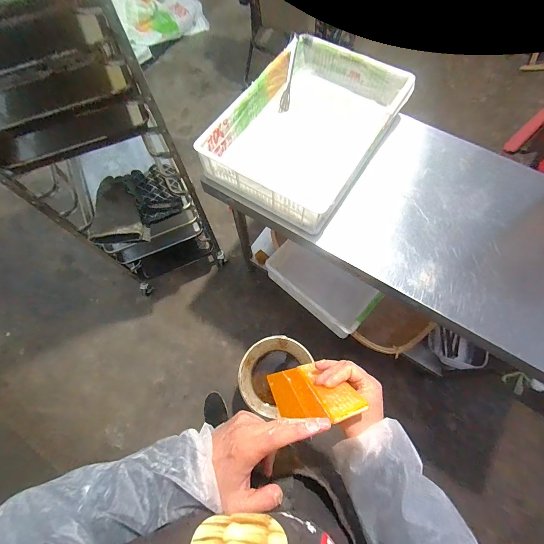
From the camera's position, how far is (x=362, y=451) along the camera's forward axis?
37.2cm

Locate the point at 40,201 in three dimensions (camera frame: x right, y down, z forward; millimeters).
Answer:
(-705, -216, 867)

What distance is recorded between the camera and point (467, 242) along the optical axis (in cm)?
79.4

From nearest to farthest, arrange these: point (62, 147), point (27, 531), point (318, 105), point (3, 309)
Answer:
point (27, 531)
point (62, 147)
point (318, 105)
point (3, 309)

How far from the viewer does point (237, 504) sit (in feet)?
1.056

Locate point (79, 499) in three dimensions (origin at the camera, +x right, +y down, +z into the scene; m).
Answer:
(-0.212, 0.250, 0.313)

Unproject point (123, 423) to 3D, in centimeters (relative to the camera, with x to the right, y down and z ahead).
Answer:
(-70.6, 72.5, 135.5)

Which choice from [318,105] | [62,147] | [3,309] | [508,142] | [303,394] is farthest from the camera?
[508,142]

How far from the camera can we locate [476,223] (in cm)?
81.9

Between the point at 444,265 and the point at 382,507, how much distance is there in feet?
2.033

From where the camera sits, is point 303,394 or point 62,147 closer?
point 303,394

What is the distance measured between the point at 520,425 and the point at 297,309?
1.151 m

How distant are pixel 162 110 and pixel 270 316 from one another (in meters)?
1.732

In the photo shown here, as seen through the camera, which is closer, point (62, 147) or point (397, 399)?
point (62, 147)

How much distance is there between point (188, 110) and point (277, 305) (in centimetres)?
166.5

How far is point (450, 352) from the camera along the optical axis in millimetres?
1276

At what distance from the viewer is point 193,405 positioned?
54.90 inches

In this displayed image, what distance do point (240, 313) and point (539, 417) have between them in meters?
1.474

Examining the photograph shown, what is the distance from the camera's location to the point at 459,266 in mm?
768

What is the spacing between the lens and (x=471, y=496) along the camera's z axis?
1282 millimetres

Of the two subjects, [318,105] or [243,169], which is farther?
[318,105]

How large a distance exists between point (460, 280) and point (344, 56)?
2.611ft

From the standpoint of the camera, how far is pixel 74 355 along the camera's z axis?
148.9 centimetres
